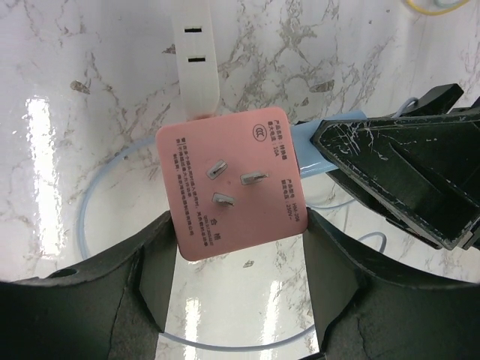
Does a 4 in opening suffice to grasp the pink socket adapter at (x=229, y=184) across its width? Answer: Yep.
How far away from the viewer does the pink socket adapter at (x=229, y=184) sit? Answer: Depth: 12.9 cm.
